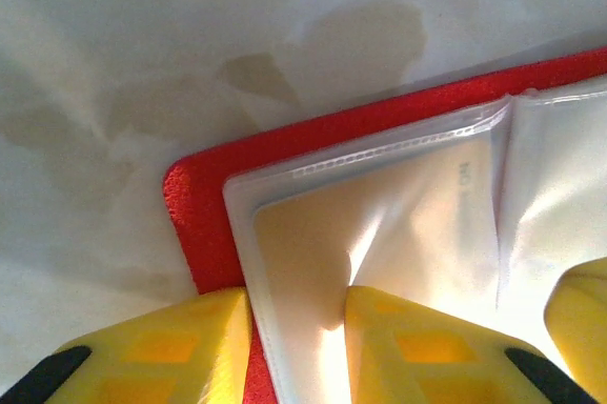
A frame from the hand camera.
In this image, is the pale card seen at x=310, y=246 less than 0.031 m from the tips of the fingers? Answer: Yes
